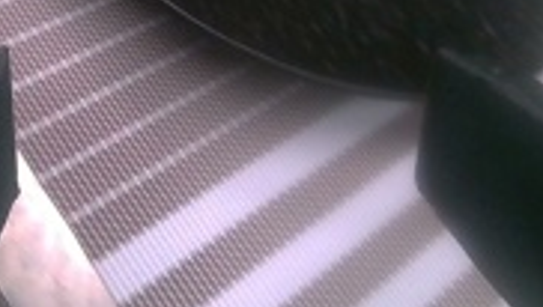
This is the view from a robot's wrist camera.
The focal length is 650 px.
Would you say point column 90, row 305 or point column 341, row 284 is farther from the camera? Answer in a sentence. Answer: When point column 90, row 305 and point column 341, row 284 are compared by camera distance, the farther is point column 341, row 284.
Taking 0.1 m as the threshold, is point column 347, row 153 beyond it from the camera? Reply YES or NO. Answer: YES.
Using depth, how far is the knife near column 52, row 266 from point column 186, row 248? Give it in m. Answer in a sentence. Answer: distance from the knife near column 52, row 266 to point column 186, row 248 is roughly 0.034 m
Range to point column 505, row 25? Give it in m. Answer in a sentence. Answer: Point column 505, row 25 has a depth from the camera of 0.216 m.
